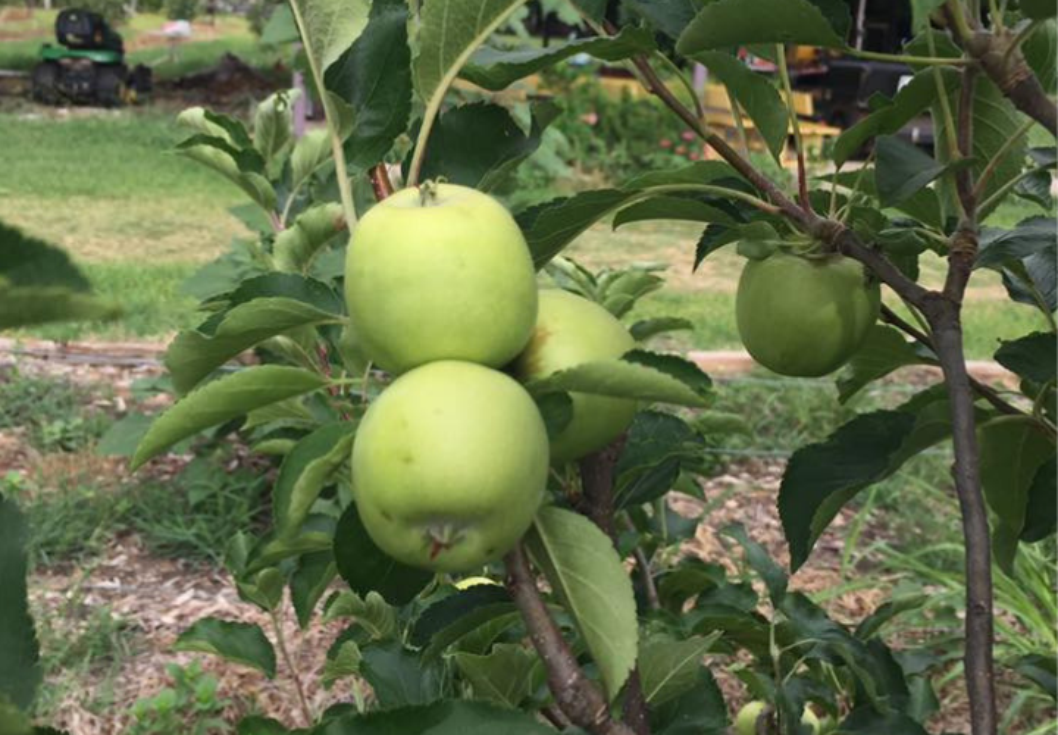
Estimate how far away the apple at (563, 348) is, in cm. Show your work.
Opposite edges: (560, 289), (560, 463)
Actual size ≈ 9.5 cm
Size in the image = 463 − 289 = 174 px
Focal length ≈ 1280 px
Depth = focal length × actual size ÷ size in the image = 1280 × 9.5 ÷ 174 = 69.9 cm
